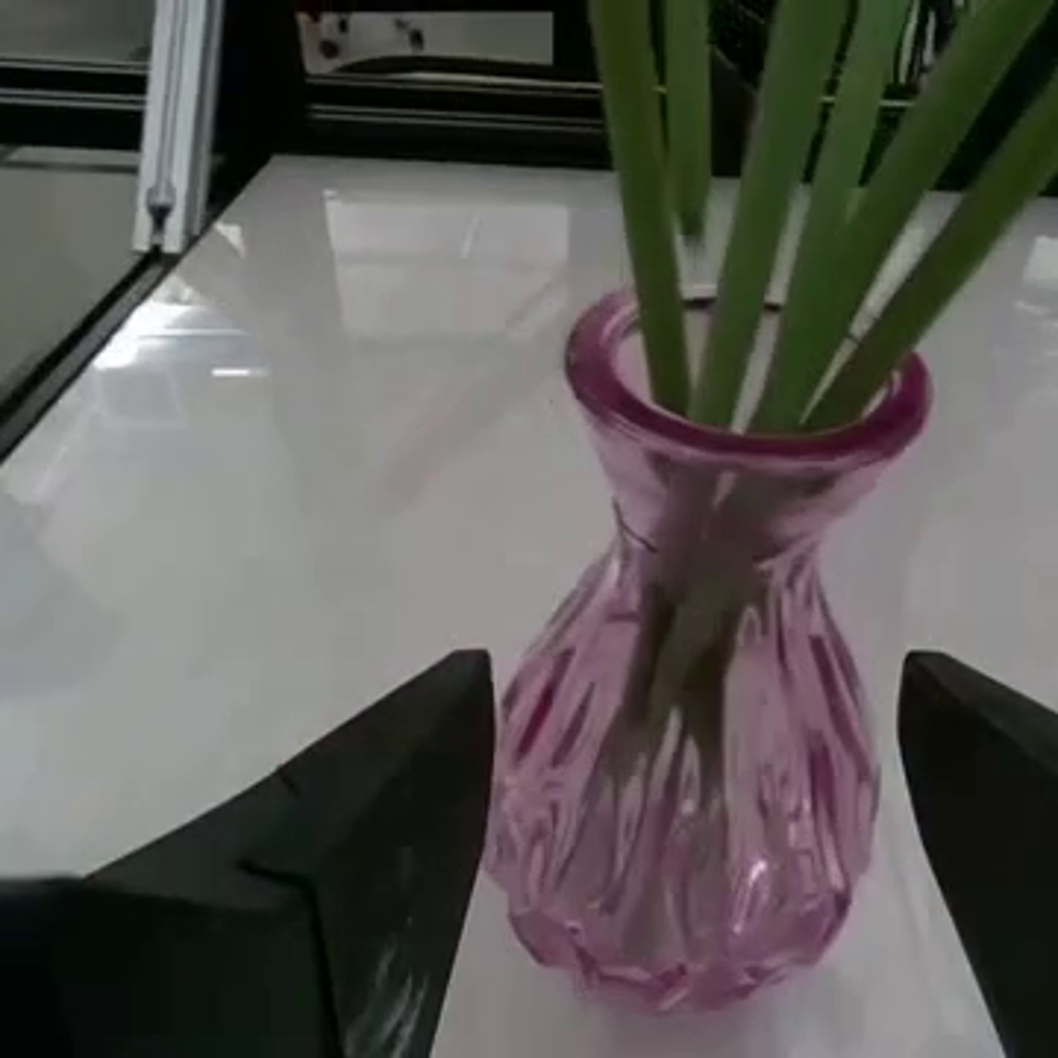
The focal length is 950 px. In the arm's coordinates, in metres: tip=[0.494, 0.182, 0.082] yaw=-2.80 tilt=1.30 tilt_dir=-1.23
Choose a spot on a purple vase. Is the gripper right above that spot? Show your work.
Purple vase: at (689, 774)
Where the gripper would land: (691, 798)
Error right in the picture ≈ 0.000 m
Error up in the picture ≈ 0.002 m
Picture right, in the arm's axes = (cos(yaw), sin(yaw)) = (cos(-2.80), sin(-2.80)) = (-0.942, -0.335)
Picture up, in the arm's axes = (-sin(yaw), cos(yaw)) = (0.335, -0.942)
Move = error right × picture right + error up × picture up = 0.000 × (-0.942, -0.335) + 0.002 × (0.335, -0.942) = (0.001, -0.002) m
New position = tip + move = (0.494, 0.182) + (0.001, -0.002) = (0.495, 0.180) m
Length of the move = √(0.001² + (-0.002)²) = 0.002 m
Lined up (within 0.02 m)? 0.002 < 0.02, so yes
